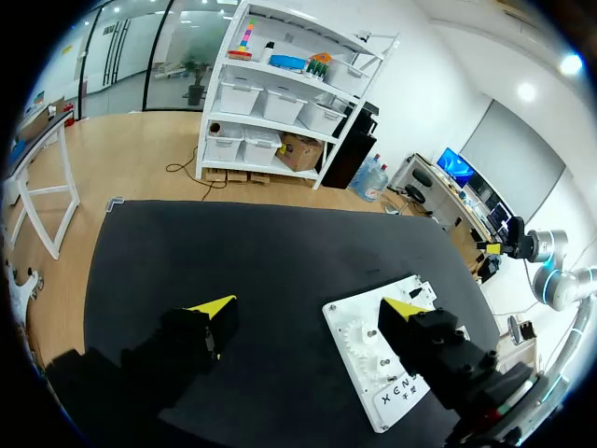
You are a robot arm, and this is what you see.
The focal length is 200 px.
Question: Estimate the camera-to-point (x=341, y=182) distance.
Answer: Approx. 2.00 m

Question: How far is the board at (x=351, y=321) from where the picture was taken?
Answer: Approx. 0.29 m

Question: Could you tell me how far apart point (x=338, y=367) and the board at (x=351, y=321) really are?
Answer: Approx. 0.08 m

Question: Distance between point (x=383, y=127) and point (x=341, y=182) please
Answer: Approx. 0.87 m

